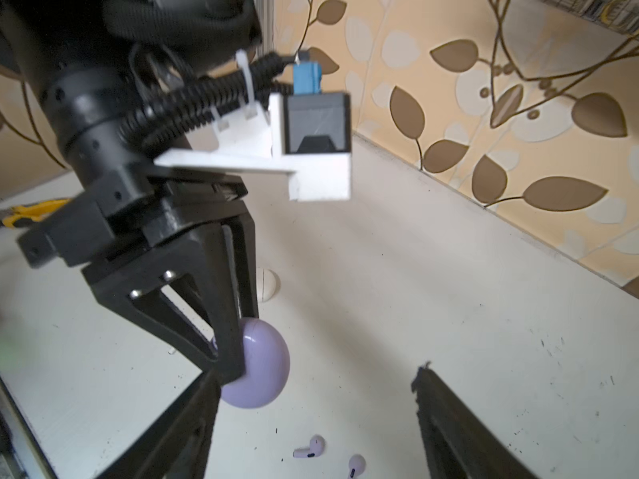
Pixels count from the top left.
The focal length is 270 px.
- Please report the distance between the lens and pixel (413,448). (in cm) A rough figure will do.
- 32 cm or so.
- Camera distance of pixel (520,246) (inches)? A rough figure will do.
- The camera is 21 in from pixel (520,246).
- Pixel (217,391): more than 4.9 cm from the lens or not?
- yes
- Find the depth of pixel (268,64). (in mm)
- Roughly 124 mm from the viewpoint.
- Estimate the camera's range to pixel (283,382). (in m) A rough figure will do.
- Around 0.16 m.
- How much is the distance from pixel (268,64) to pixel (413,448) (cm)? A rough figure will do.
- About 39 cm, straight-line.
